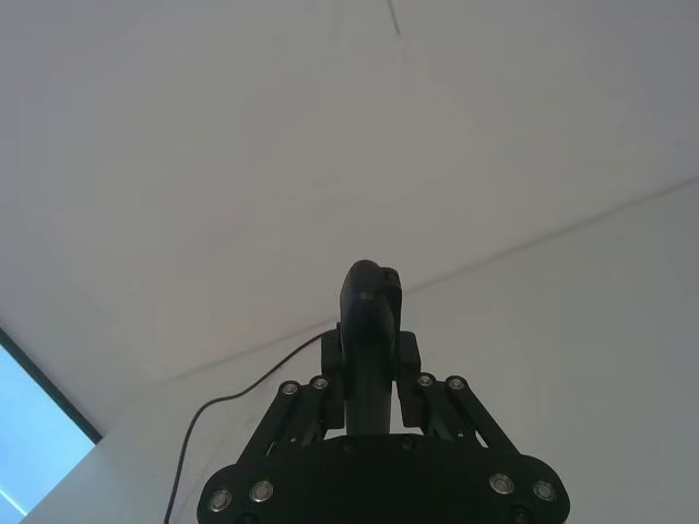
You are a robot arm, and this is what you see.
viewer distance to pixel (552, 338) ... 35.2 centimetres
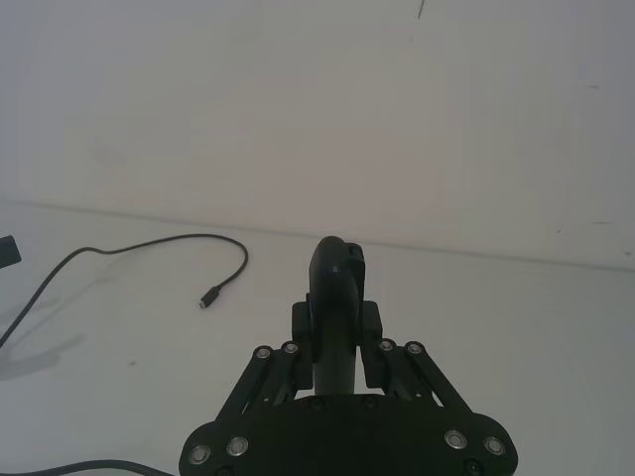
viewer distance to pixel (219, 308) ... 37.2 centimetres
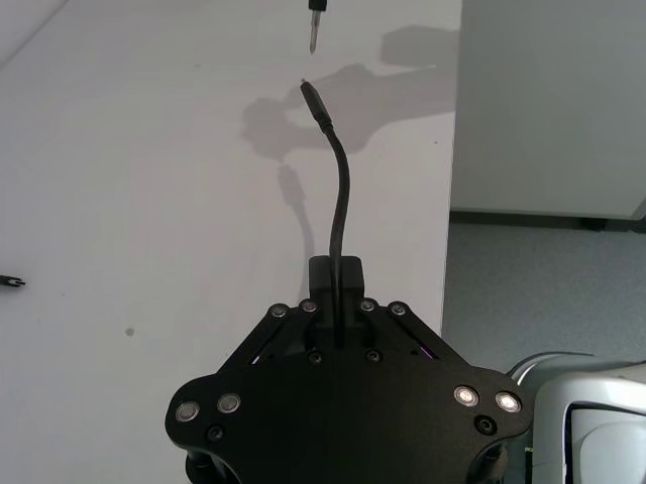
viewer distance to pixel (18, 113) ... 38.5 centimetres
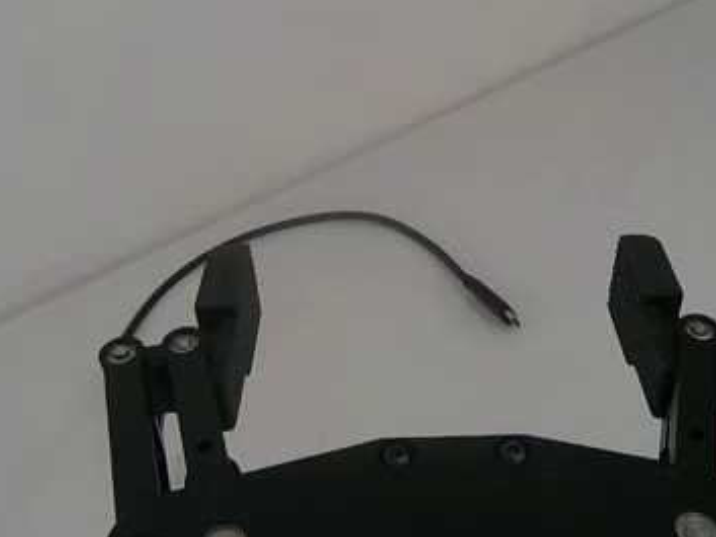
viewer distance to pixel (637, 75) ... 56.9 centimetres
